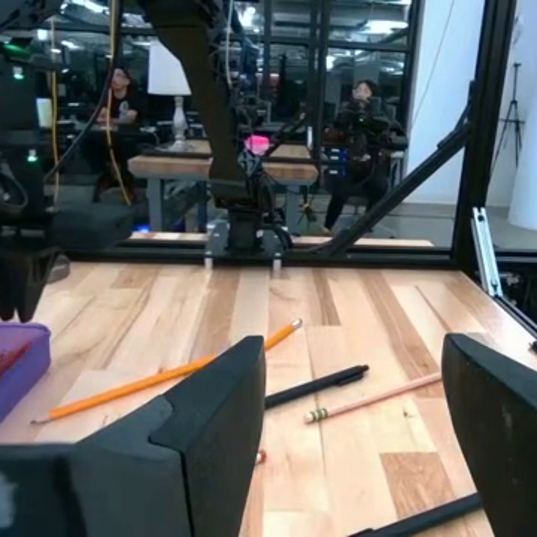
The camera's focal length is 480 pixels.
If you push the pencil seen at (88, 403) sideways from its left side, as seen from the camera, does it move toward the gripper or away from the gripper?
toward the gripper
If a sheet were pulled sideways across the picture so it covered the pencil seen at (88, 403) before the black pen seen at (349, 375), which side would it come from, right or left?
left
